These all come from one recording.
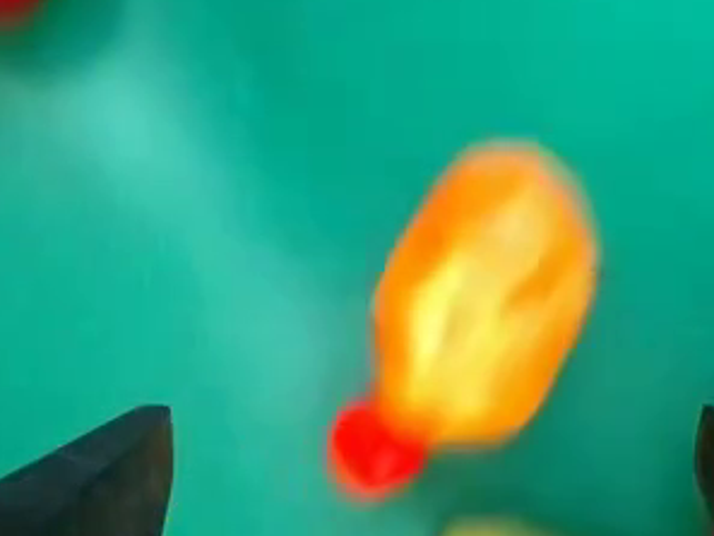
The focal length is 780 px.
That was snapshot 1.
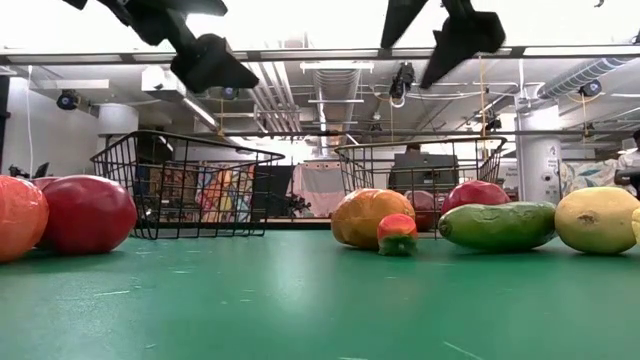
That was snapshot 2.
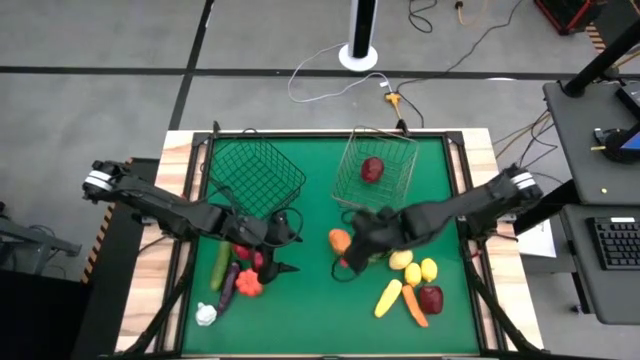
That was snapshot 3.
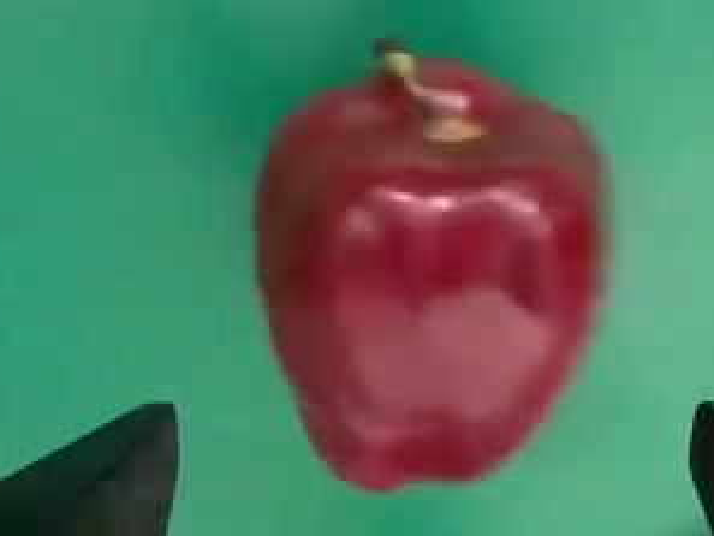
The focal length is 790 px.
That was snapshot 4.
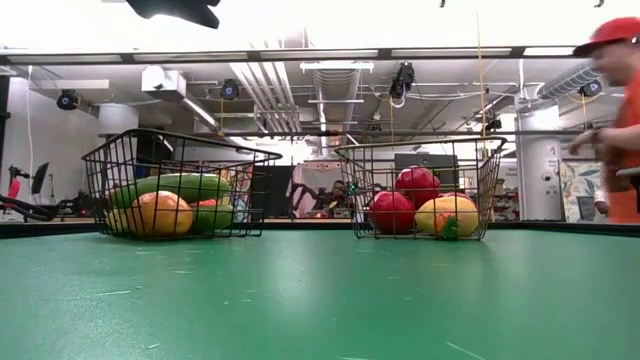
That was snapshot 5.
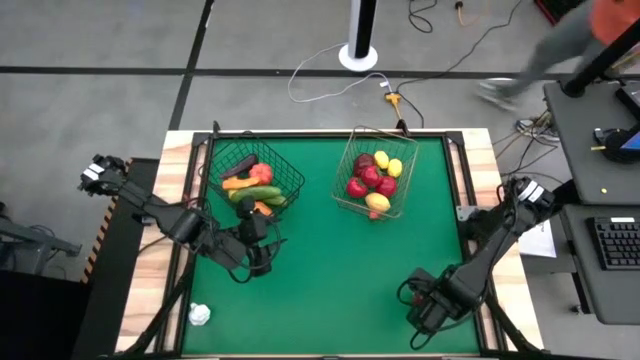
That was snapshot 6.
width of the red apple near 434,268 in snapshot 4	6.4 cm
